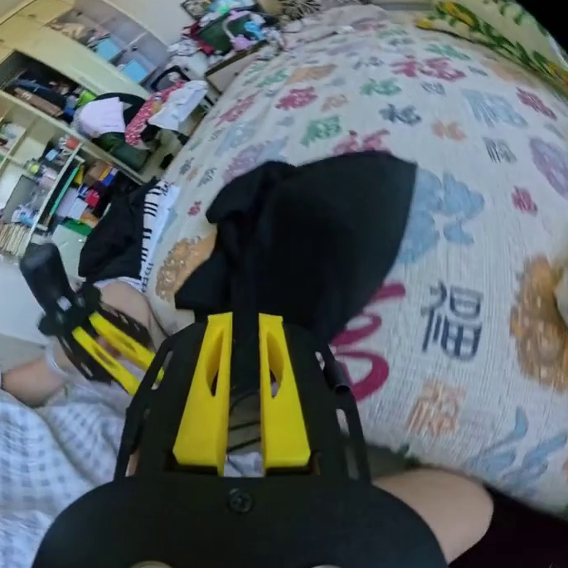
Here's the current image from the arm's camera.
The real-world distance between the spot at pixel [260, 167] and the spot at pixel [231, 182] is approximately 0.061 meters.
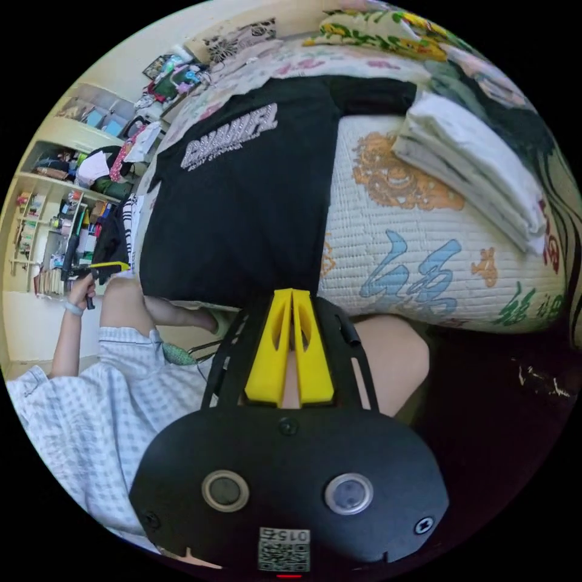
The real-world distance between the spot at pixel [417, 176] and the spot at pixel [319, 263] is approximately 0.187 meters.
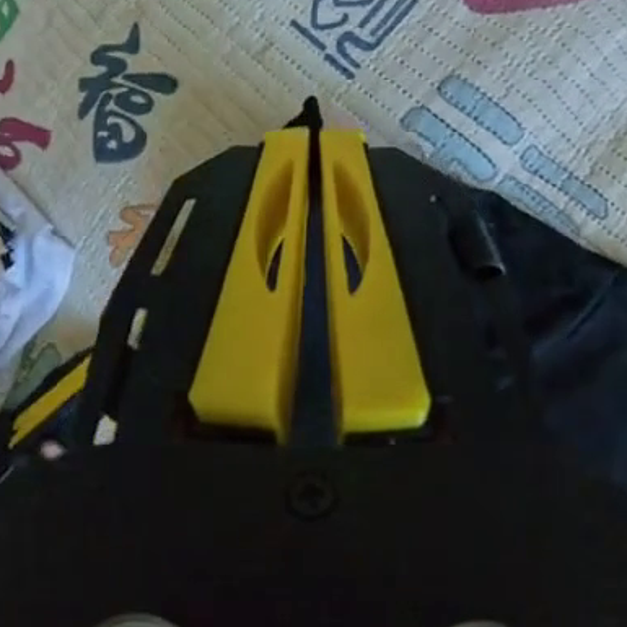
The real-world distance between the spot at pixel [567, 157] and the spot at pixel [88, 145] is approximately 0.267 meters.
